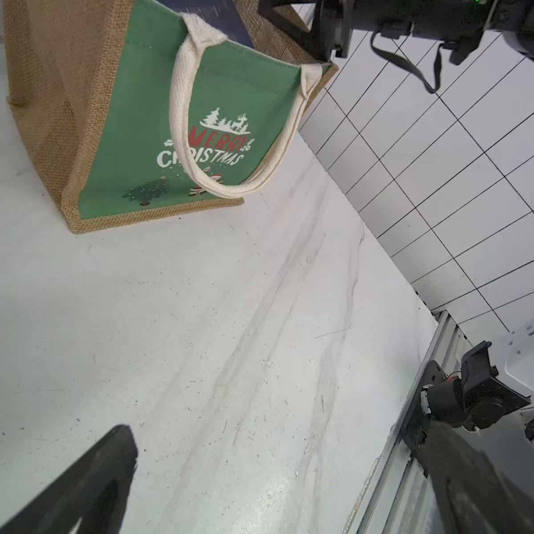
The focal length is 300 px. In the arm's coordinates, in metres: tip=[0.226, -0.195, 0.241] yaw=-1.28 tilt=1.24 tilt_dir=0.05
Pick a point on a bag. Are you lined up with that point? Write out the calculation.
Bag: at (147, 139)
Where the gripper would land if it went straight down: (119, 498)
Offset right in the picture ~ -0.077 m (measured in the arm's xy plane; from this camera angle, the point appears right of the landing spot)
Offset up in the picture ~ 0.234 m
Picture right, in the arm's axes = (cos(yaw), sin(yaw)) = (cos(-1.28), sin(-1.28)) = (0.287, -0.958)
Picture up, in the arm's axes = (-sin(yaw), cos(yaw)) = (0.958, 0.287)
Move = offset right * picture right + offset up * picture up = -0.077 * (0.287, -0.958) + 0.234 * (0.958, 0.287) = (0.202, 0.141) m
Goal = tip + move = (0.226, -0.195) + (0.202, 0.141) = (0.428, -0.054) m
Length of the move = sqrt(0.202**2 + 0.141**2) = 0.246 m
Lined up (within 0.02 m)? 0.246 >= 0.02, so no
